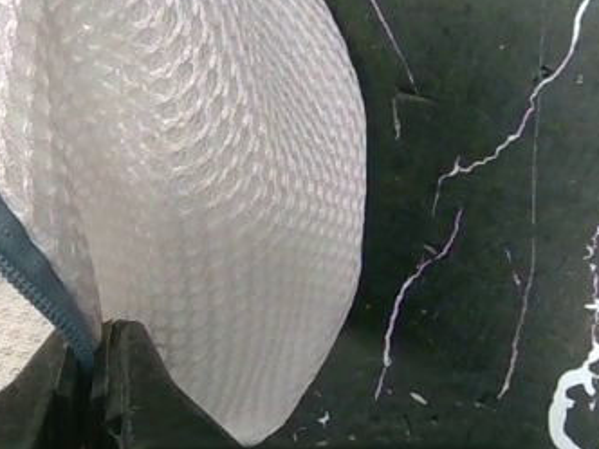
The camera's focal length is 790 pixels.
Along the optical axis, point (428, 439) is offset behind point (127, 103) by 0.08m.
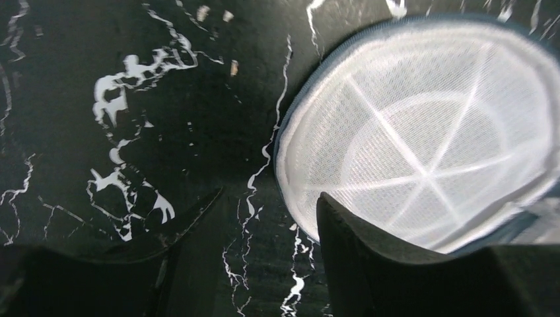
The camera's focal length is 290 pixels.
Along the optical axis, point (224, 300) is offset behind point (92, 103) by 0.07m.
